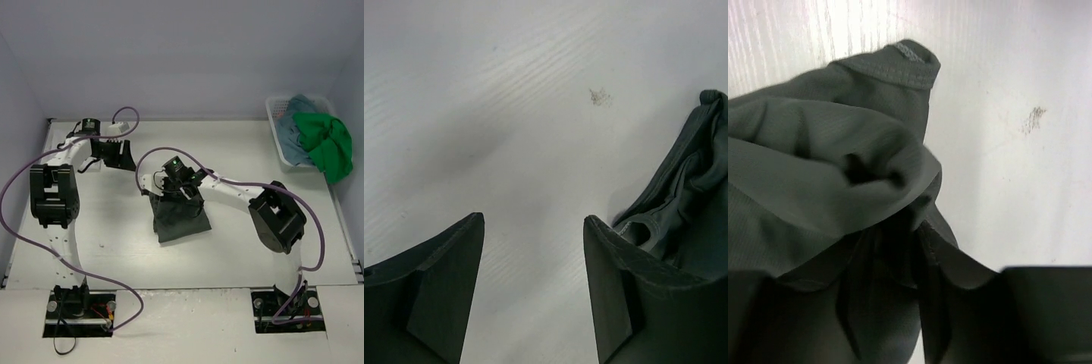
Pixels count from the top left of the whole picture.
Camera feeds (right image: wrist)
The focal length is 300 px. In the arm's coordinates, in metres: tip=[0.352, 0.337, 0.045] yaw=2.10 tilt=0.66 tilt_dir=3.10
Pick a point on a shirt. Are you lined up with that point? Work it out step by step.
Shirt: pixel (790, 174)
Going straight down, the gripper lands at: (892, 222)
Gap right in the picture: about -0.046 m
Gap up in the picture: about 0.029 m
Picture right, in the arm's axes = (cos(yaw), sin(yaw)) = (cos(2.10), sin(2.10)) = (-0.505, 0.863)
Picture up, in the arm's axes = (-sin(yaw), cos(yaw)) = (-0.863, -0.505)
Move = gap right * picture right + gap up * picture up = -0.046 * (-0.505, 0.863) + 0.029 * (-0.863, -0.505) = (-0.002, -0.054) m
Target = tip + move = (0.352, 0.337) + (-0.002, -0.054) = (0.350, 0.283) m
Length of the move = sqrt((-0.002)^2 + (-0.054)^2) = 0.054 m
Lined up (within 0.02 m)? 0.054 >= 0.02, so no
